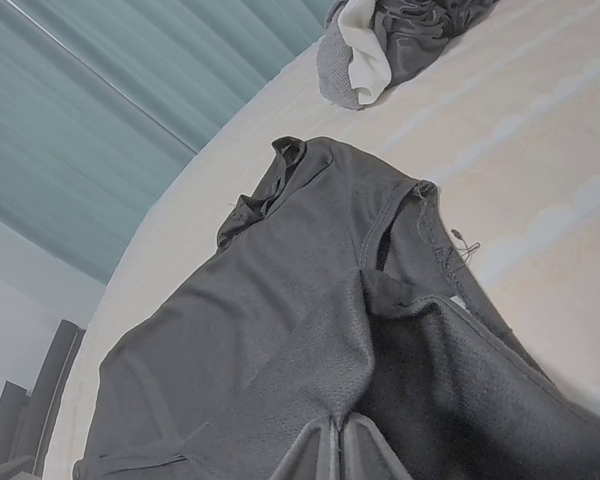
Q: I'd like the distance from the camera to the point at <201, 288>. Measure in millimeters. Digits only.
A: 330
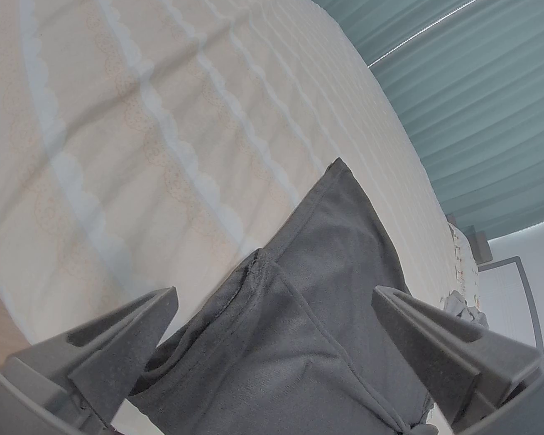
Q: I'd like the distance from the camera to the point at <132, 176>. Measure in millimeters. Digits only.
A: 120
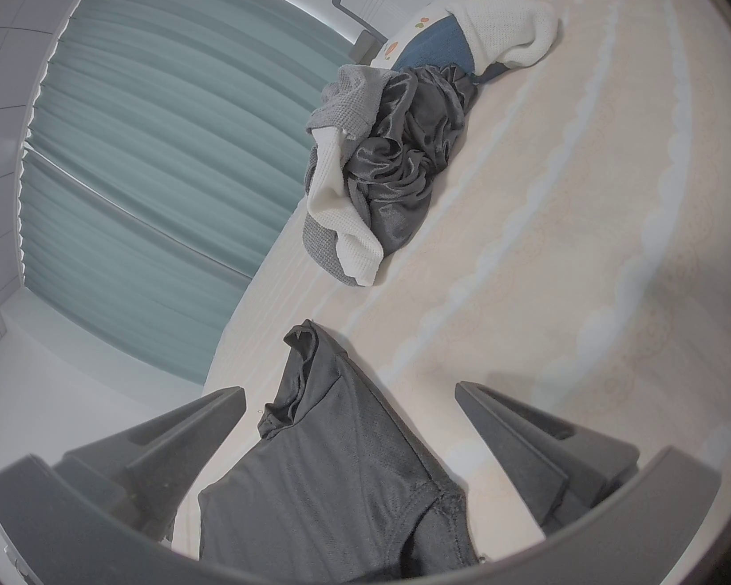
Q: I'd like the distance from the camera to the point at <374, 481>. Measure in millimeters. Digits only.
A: 113
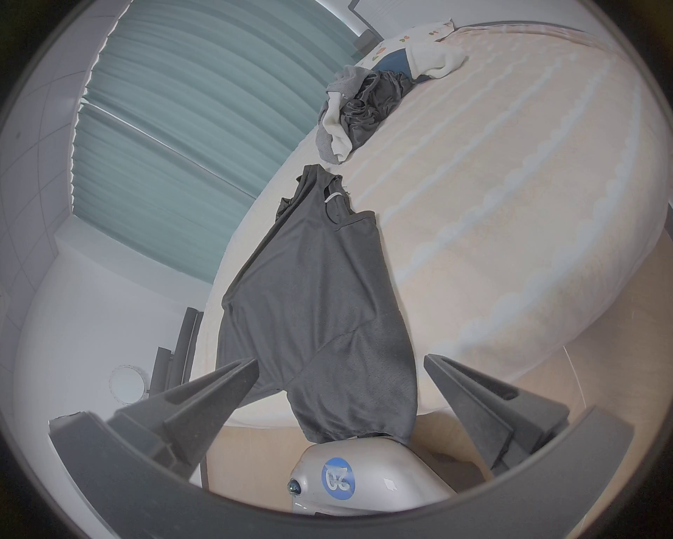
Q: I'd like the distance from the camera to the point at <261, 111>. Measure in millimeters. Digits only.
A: 1123
